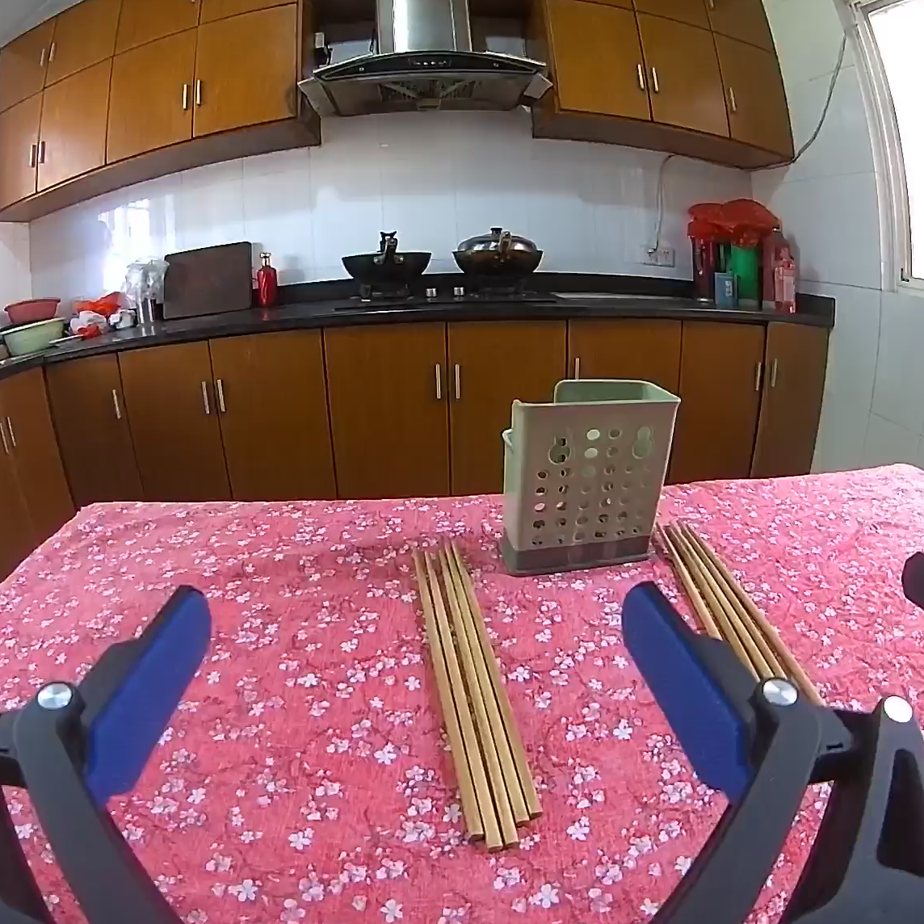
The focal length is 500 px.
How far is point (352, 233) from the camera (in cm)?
190.4
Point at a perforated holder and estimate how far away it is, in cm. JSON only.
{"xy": [585, 459], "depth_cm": 35.5}
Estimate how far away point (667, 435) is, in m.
0.354
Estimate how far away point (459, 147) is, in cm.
178.2
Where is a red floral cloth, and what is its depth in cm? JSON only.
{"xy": [290, 813], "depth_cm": 18.9}
